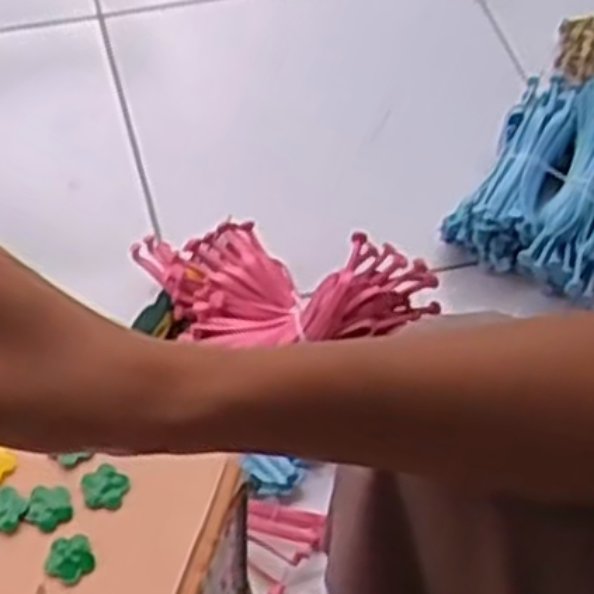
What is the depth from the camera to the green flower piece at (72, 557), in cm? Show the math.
Opposite edges: (71, 535), (71, 587)
Real span across the view ≈ 2.5 cm
Span in the image = 587 − 535 = 52 px
Focal length ≈ 1050 px
Depth = focal length × real span / span in the image = 1050 × 2.5 / 52 = 50.5 cm
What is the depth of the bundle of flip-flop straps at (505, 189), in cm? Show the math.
Opposite edges: (573, 82), (472, 259)
Real span across the view ≈ 18.2 cm
Span in the image = √((573 − 472)² + (259 − 82)²) = 204 px
Depth = focal length × real span / span in the image = 1050 × 18.2 / 204 = 93.7 cm
